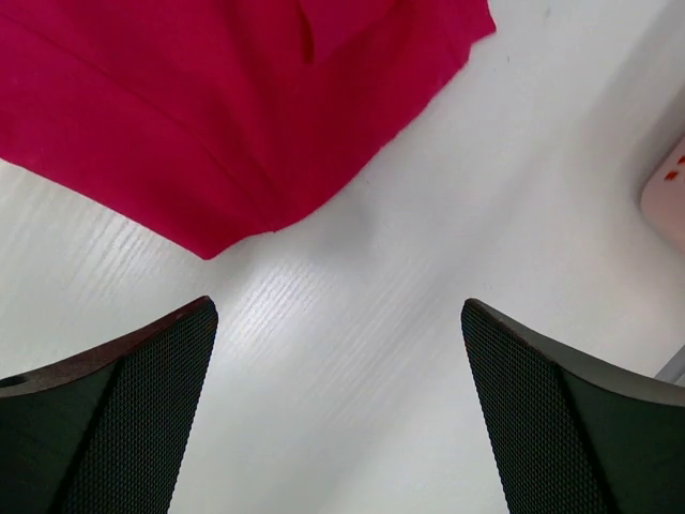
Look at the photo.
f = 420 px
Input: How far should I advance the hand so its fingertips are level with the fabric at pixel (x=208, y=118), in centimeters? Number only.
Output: 8.1
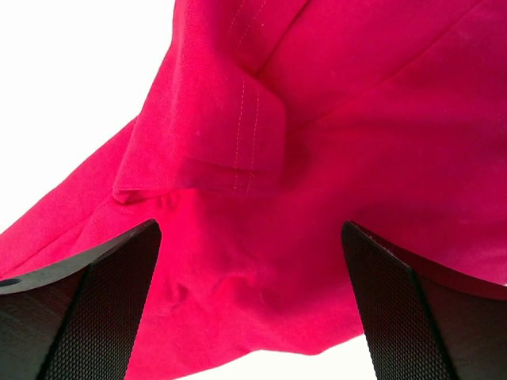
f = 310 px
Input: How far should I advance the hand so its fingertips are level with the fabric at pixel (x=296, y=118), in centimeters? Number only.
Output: 4.1
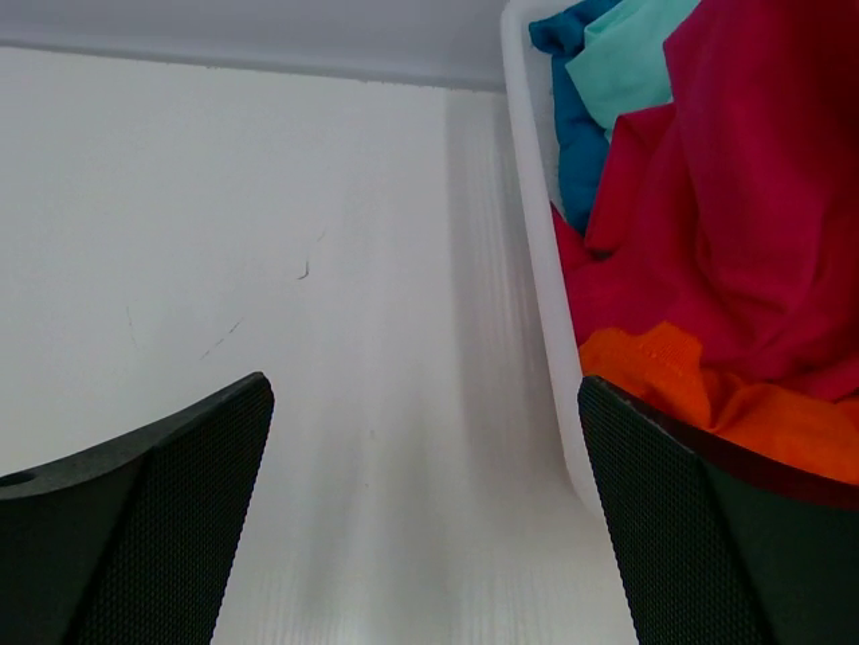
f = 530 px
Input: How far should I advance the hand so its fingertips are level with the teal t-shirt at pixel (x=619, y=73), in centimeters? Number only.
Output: 25.2
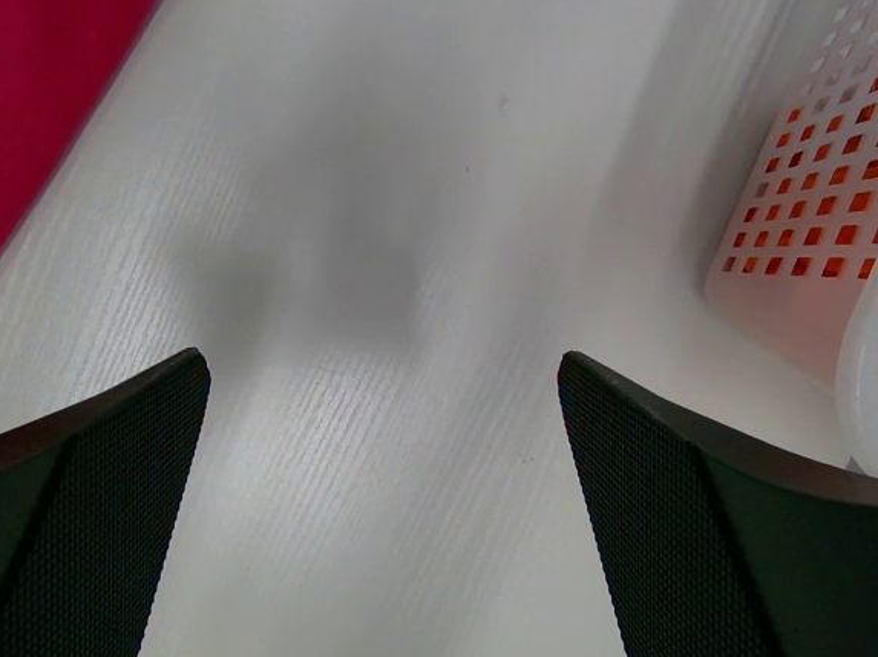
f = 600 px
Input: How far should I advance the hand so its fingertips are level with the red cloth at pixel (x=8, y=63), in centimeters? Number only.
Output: 8.9
